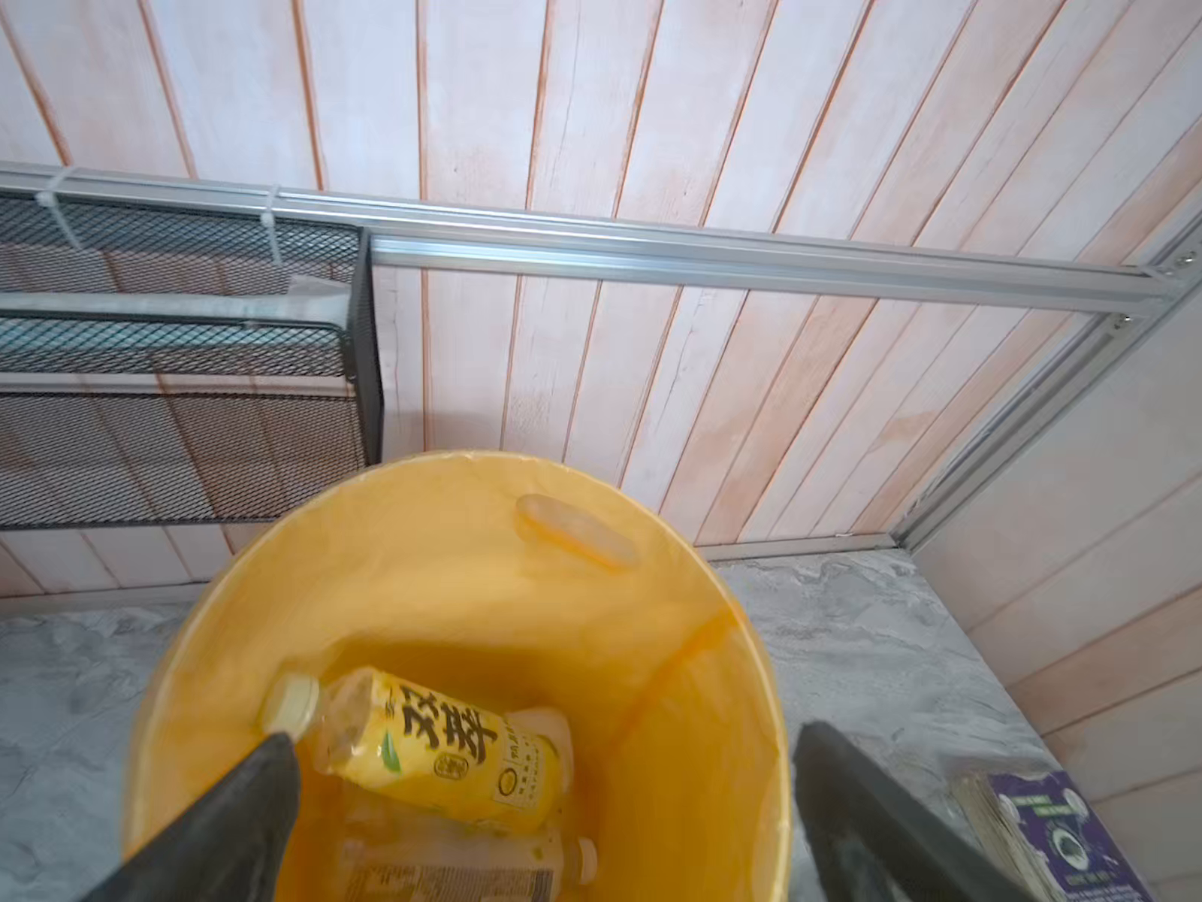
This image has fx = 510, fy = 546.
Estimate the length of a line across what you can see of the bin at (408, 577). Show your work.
Physical size: about 25.8 cm
Edges: (175, 639), (776, 700)
Size in pixels = sqrt((776 - 175)^2 + (700 - 639)^2) = 604 px
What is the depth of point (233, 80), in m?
0.289
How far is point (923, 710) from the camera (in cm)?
56.9
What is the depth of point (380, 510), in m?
0.300
